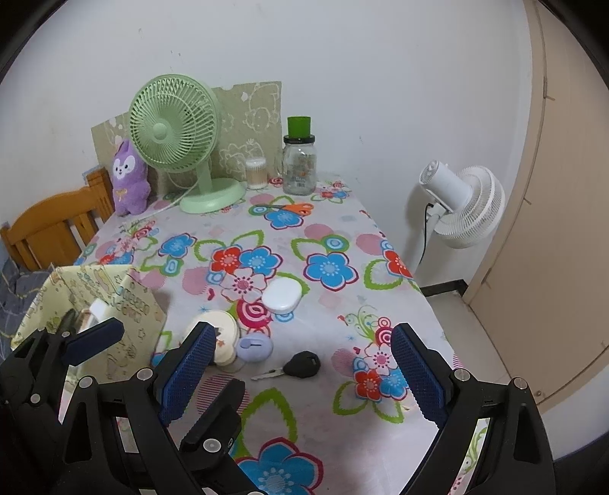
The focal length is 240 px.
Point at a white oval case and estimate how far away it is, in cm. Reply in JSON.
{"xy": [282, 297], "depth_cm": 29.0}
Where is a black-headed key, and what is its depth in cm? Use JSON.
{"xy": [295, 368], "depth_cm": 23.1}
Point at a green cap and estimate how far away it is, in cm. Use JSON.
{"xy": [298, 127], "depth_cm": 45.2}
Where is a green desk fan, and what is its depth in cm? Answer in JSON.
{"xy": [179, 141], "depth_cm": 35.3}
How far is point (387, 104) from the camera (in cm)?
54.2
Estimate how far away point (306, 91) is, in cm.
50.6
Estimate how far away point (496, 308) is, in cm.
92.4
